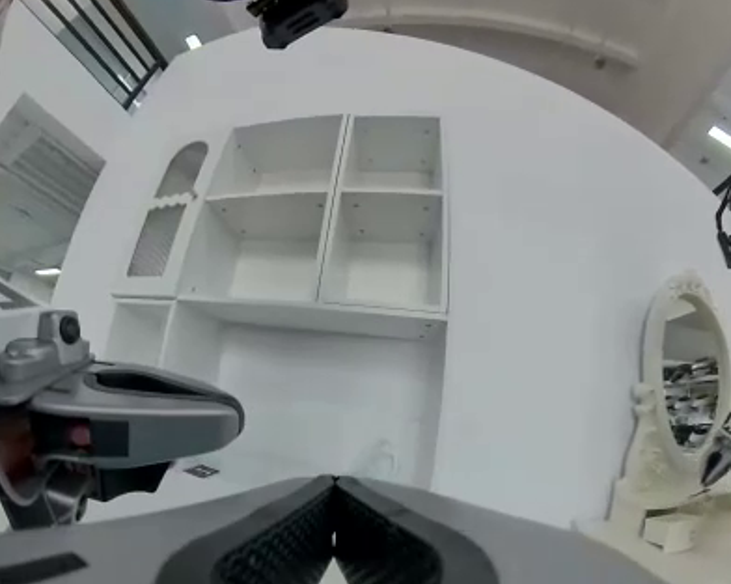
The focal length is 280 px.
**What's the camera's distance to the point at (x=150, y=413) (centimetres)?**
9.6 cm

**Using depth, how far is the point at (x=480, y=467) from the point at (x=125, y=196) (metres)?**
2.038 m

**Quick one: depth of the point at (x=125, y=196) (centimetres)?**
124.6 cm

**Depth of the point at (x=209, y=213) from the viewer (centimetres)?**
80.4 cm

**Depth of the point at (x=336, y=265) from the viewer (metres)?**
0.747 m

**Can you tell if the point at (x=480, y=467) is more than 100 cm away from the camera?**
No

